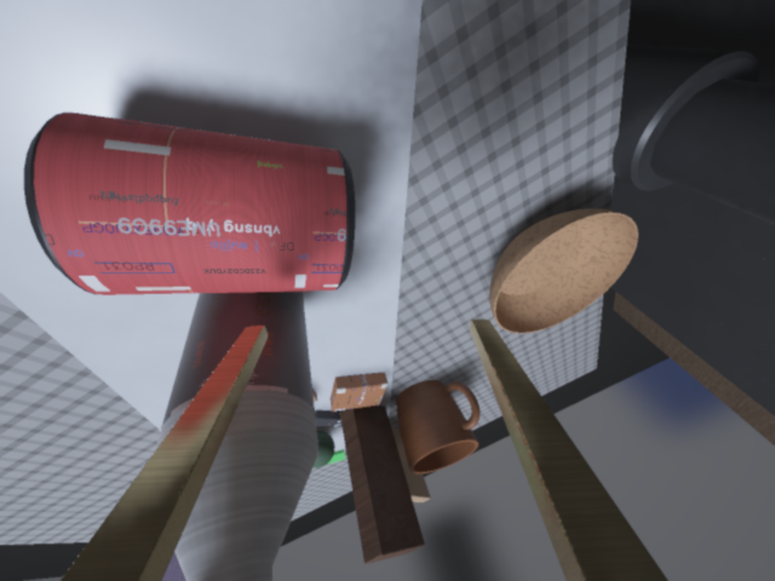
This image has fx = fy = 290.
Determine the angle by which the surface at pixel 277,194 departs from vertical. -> 47 degrees
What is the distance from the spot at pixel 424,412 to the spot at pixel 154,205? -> 33 centimeters
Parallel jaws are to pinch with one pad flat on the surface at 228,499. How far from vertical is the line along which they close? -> 60 degrees
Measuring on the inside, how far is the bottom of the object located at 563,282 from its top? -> 3 centimeters
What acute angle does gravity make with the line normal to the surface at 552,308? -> 62 degrees
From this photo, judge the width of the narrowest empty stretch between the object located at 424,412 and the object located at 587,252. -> 10 centimeters
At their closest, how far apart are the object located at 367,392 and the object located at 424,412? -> 3 centimeters
